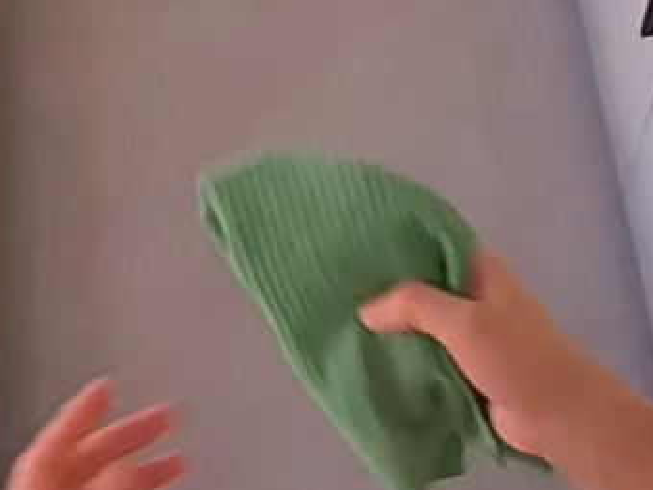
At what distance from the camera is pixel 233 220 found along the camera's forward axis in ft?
1.620

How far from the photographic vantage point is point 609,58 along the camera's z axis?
1491 millimetres

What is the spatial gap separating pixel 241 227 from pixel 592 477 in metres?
0.194

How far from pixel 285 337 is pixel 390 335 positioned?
0.052 meters

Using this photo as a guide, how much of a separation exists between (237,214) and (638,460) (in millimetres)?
210

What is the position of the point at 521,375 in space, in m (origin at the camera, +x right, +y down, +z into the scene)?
(0.085, 0.057, 0.463)

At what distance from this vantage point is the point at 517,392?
1.527 feet

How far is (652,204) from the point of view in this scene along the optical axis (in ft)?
4.286

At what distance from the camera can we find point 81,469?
444mm

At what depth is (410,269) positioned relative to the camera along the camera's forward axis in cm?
48.4

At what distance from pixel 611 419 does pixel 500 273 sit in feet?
0.269

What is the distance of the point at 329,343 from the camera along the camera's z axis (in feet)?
1.651

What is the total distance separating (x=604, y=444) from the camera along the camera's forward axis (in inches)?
18.16

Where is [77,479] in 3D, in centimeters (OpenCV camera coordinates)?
(-9.9, 9.4, 44.1)

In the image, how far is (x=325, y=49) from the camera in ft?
6.744

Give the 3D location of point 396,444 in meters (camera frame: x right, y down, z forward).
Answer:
(0.035, 0.099, 0.528)
